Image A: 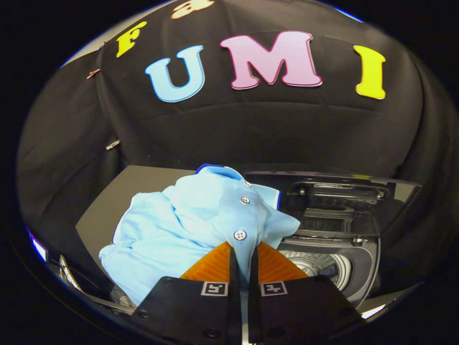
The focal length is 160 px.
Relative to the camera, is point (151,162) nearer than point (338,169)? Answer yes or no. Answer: No.
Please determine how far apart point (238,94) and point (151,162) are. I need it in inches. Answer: About 38.3 inches.
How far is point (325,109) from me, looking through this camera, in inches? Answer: About 24.4 inches.
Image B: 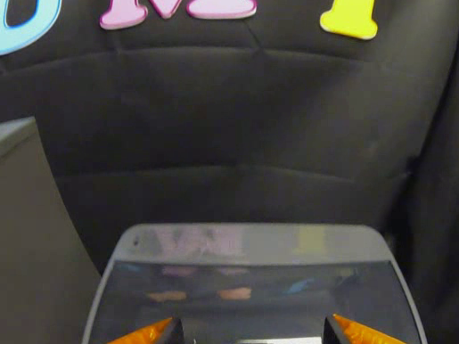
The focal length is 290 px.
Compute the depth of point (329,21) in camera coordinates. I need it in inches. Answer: About 18.8 inches.
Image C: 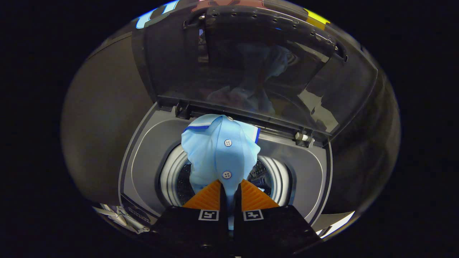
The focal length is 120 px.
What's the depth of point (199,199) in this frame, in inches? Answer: About 3.4 inches.
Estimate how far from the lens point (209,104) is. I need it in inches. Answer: About 7.8 inches.
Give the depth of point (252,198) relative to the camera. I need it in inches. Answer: About 3.6 inches.
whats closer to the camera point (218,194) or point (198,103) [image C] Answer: Point (218,194).
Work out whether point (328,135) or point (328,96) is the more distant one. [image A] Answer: Point (328,135).
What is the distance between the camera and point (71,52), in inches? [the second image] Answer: About 20.0 inches.
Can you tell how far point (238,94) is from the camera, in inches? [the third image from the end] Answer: About 27.9 inches.
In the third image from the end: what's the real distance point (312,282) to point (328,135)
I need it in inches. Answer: About 34.3 inches.
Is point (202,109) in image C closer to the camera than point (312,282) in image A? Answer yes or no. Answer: No.
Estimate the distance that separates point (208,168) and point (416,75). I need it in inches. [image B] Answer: About 20.7 inches.
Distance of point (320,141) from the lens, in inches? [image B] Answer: About 23.6 inches.
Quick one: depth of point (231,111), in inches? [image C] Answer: About 8.1 inches.
